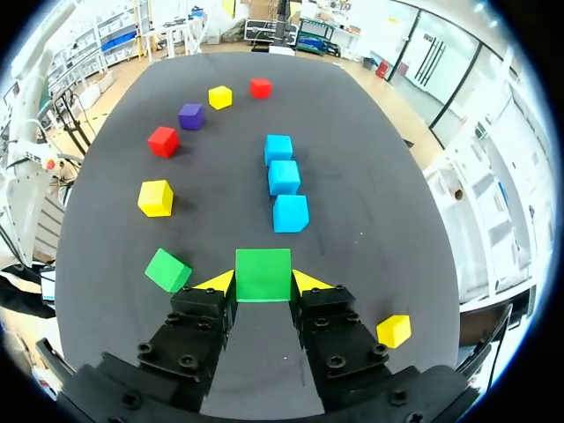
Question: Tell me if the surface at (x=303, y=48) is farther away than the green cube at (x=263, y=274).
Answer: Yes.

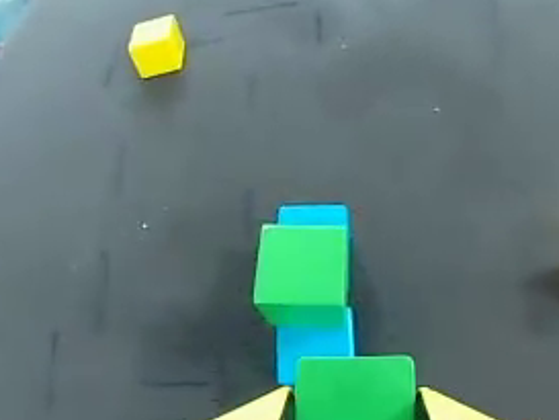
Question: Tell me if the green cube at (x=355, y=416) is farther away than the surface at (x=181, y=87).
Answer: No.

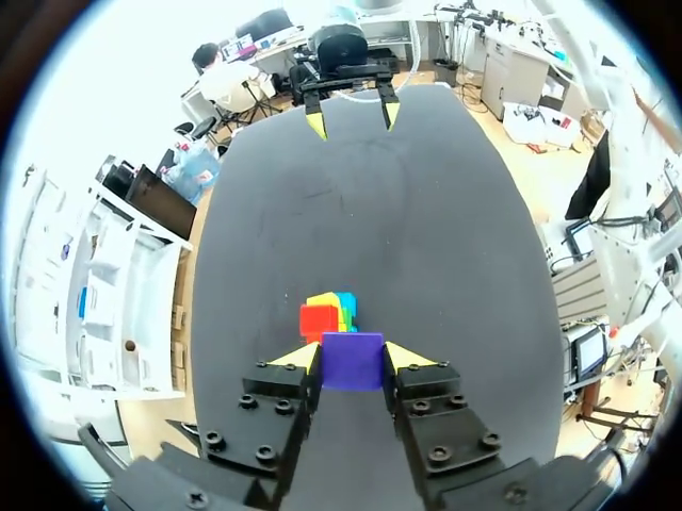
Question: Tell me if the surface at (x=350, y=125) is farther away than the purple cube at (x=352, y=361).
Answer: Yes.

